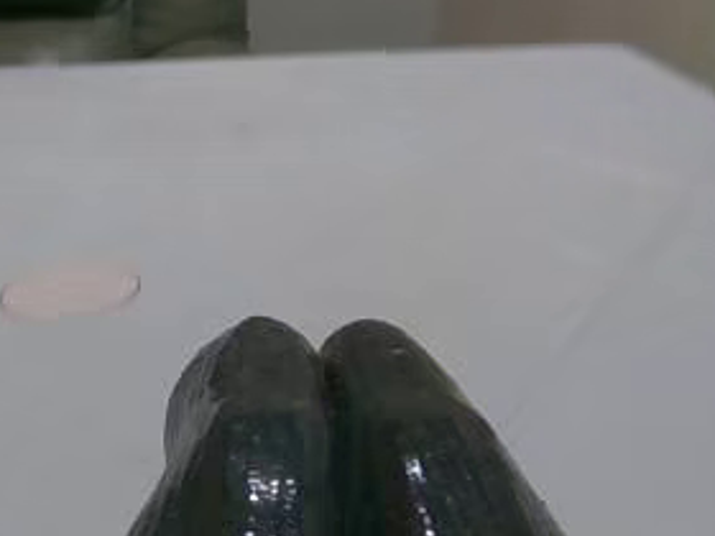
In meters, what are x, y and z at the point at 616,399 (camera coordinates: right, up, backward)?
(0.079, -0.041, -0.332)

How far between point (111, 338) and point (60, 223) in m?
0.117

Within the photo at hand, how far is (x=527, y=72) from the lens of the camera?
86.1 cm

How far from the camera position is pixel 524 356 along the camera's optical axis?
0.356 meters

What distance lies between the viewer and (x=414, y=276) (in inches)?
16.14

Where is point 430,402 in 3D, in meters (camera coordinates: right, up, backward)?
(0.005, -0.010, -0.078)

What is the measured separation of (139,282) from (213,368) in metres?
0.313

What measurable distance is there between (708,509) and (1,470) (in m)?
0.191

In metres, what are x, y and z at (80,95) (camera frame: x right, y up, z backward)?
(-0.229, 0.143, -0.837)

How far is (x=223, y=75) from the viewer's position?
0.881 metres

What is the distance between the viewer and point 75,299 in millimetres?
378

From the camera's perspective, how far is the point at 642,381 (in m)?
0.342

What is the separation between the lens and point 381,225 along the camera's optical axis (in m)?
0.458

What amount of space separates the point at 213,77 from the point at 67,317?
1.773 feet

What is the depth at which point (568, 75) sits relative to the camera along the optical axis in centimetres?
84.6

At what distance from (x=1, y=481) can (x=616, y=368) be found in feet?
0.653

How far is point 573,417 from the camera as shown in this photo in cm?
32.2
